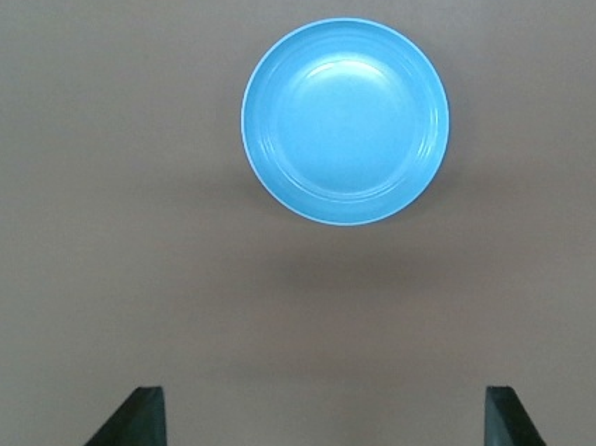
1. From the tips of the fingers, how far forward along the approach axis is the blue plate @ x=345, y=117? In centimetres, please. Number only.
38.0
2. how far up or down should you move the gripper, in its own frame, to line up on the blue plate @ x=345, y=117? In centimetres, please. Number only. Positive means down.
-10.3
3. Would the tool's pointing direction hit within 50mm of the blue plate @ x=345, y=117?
no
